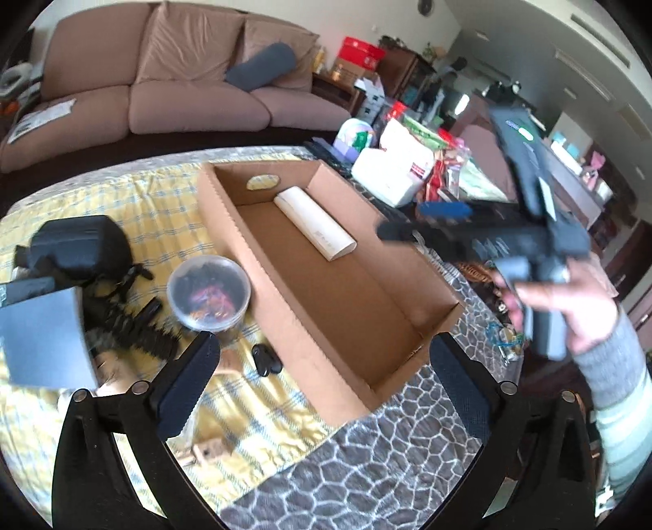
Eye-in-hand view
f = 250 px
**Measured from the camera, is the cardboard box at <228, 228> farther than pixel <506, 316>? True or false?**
False.

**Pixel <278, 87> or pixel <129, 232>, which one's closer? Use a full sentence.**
Of pixel <129, 232> and pixel <278, 87>, the lower depth value goes to pixel <129, 232>.

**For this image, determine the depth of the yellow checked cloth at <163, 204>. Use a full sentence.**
The yellow checked cloth at <163, 204> appears at a camera distance of 13 in.

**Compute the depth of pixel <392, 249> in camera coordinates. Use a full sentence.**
Relative to the camera, pixel <392, 249> sits at a depth of 15 in.

